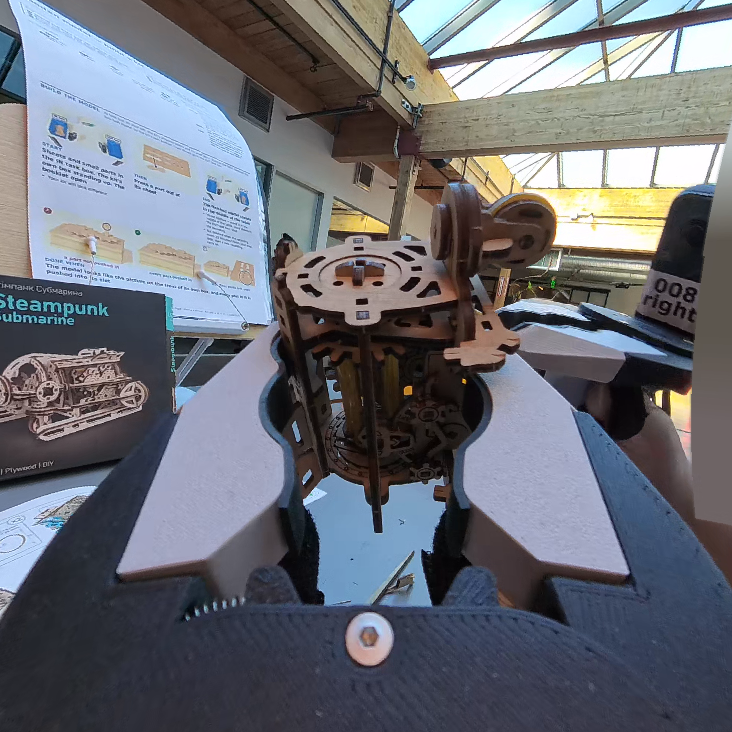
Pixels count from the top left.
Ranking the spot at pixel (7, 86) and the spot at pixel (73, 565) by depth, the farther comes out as the spot at pixel (7, 86).
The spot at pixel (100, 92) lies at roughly 48.5cm from the camera.
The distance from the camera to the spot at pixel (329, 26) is 355.4cm.
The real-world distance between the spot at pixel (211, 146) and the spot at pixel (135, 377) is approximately 36.8cm.
